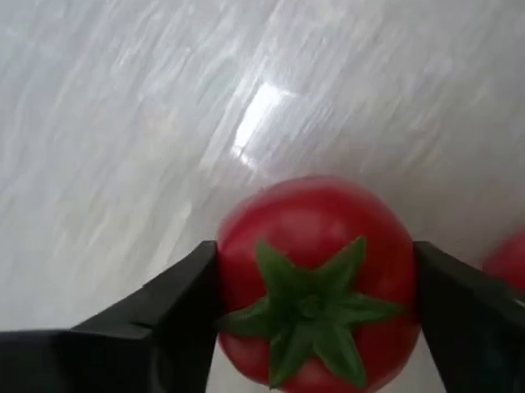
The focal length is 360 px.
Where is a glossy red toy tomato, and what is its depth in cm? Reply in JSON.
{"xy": [321, 326], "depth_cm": 8.5}
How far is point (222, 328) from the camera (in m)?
0.088
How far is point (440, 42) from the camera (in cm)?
13.5
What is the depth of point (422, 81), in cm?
13.8
